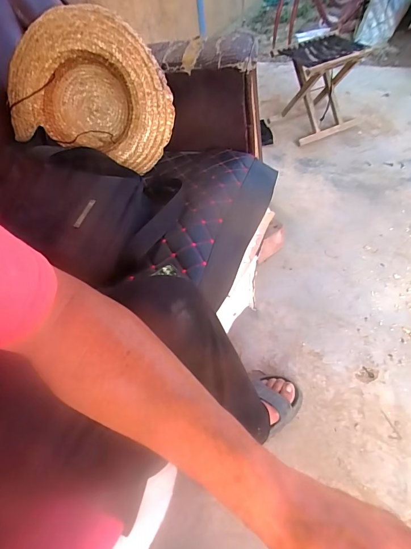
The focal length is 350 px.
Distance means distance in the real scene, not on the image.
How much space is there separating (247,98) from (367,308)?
1.993ft

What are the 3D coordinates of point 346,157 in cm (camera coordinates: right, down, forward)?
(54.0, -45.0, 135.2)

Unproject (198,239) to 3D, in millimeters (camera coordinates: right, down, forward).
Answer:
(-12, -66, 667)

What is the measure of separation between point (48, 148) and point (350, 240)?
868mm

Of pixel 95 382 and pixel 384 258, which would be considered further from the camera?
pixel 384 258

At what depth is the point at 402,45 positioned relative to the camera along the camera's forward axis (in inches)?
82.95

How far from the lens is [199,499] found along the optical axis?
698mm

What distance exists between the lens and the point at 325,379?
32.48 inches

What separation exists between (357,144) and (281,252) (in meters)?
0.682

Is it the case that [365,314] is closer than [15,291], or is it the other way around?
[15,291]

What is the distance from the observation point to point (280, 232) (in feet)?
3.367

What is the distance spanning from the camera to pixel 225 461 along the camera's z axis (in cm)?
23.1

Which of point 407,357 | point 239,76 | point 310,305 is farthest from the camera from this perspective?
point 310,305

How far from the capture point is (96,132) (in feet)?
2.859

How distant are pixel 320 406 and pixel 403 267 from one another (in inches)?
19.40

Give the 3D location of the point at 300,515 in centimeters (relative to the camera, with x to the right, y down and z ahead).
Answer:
(5.5, 14.1, 20.7)

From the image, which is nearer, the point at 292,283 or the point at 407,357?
the point at 407,357

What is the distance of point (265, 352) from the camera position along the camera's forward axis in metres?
0.881

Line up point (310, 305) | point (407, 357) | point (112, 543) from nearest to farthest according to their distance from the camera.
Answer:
point (112, 543), point (407, 357), point (310, 305)

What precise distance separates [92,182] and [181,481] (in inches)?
24.95

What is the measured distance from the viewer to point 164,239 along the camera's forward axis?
0.671 meters

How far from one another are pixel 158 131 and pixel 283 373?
623 mm

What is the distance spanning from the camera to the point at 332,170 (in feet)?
4.290
